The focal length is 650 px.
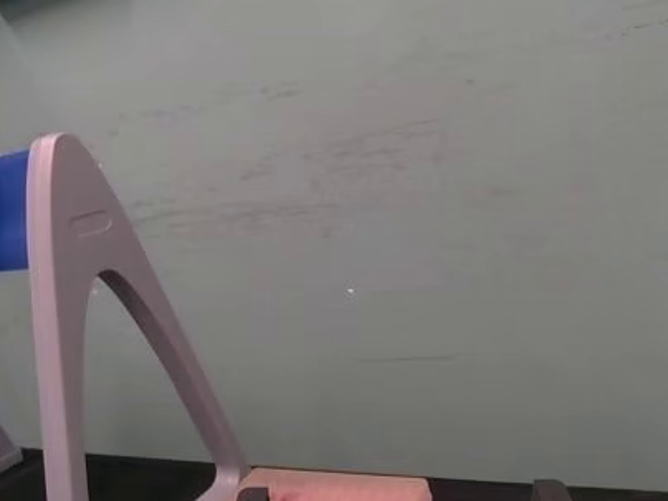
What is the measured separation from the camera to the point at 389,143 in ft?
2.263

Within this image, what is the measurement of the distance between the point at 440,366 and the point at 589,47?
0.366 meters

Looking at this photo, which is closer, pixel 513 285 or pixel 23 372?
pixel 513 285

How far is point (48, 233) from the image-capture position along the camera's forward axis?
0.354m

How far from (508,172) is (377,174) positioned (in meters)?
0.140

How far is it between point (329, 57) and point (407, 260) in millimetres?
232

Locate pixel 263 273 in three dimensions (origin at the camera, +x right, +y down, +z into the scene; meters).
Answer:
(-0.085, 0.029, 0.804)

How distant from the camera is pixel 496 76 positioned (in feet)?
2.050

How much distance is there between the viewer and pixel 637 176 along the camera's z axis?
0.593m

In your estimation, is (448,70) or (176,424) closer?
(448,70)

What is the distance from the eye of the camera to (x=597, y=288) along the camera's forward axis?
0.634 m

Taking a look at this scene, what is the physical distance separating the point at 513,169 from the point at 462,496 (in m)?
0.344

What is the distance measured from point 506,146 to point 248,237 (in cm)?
32.9

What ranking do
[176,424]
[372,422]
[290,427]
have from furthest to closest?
1. [176,424]
2. [290,427]
3. [372,422]

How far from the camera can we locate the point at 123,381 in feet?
3.172

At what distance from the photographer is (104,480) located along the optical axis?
1.787 feet

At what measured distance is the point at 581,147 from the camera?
608mm

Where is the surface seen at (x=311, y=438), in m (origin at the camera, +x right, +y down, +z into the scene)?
(-0.029, 0.246, 0.843)

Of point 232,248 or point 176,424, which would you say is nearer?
point 232,248

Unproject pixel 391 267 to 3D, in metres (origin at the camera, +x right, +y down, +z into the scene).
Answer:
(0.064, 0.019, 0.727)

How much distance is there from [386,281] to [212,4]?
1.193 ft

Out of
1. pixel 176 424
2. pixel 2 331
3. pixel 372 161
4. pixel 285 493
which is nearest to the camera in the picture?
pixel 285 493

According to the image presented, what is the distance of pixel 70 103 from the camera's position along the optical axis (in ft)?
2.834
